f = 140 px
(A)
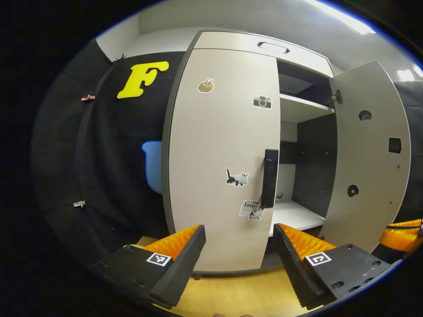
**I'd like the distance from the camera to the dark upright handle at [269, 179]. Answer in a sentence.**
Relative to the camera, the dark upright handle at [269, 179] sits at a depth of 0.269 m.

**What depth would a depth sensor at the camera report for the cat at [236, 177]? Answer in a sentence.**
The estimated depth of the cat at [236, 177] from the camera is 0.303 m.

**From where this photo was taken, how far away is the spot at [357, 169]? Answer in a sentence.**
The spot at [357, 169] appears at a camera distance of 0.224 m.

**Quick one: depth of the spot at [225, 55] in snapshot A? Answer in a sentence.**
The spot at [225, 55] in snapshot A sits 0.292 m from the camera.

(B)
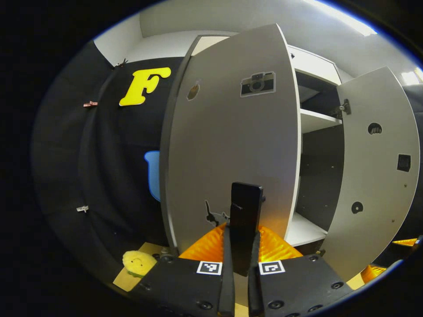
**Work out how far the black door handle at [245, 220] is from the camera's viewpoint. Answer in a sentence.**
From the lens, the black door handle at [245, 220] is about 0.104 m away.

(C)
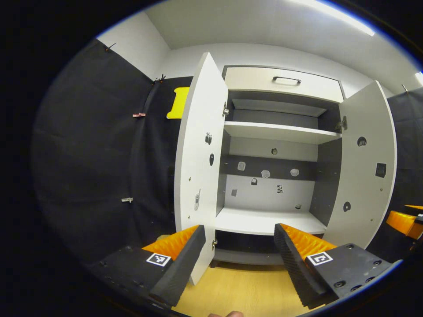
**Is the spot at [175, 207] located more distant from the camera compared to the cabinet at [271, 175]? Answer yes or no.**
No.

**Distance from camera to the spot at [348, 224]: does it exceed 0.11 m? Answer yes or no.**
Yes.

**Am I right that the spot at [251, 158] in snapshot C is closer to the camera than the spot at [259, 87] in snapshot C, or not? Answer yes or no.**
No.

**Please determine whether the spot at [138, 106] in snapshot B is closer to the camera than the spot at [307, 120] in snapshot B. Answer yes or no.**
No.

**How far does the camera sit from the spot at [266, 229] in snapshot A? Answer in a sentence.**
The spot at [266, 229] in snapshot A sits 0.313 m from the camera.

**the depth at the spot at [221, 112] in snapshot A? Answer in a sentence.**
The depth at the spot at [221, 112] in snapshot A is 0.297 m.

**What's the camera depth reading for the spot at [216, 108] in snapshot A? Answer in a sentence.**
The distance from the camera to the spot at [216, 108] in snapshot A is 0.296 m.

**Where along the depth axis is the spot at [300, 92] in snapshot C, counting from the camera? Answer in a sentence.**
The spot at [300, 92] in snapshot C is at a depth of 0.407 m.

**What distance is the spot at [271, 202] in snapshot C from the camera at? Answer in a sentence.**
The camera sees the spot at [271, 202] in snapshot C at a depth of 0.701 m.

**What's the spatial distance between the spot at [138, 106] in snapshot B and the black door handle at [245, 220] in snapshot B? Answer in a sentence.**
Measured in 3D, the distance from the spot at [138, 106] in snapshot B to the black door handle at [245, 220] in snapshot B is 0.828 m.

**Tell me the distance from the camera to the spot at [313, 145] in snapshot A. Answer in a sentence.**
The range from the camera to the spot at [313, 145] in snapshot A is 0.459 m.

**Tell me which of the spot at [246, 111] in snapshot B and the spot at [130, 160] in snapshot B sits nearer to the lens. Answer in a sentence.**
Looking at the spot at [246, 111] in snapshot B and the spot at [130, 160] in snapshot B, the camera sits closer to the spot at [246, 111] in snapshot B.

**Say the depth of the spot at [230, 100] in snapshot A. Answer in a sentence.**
The spot at [230, 100] in snapshot A has a depth from the camera of 0.296 m.

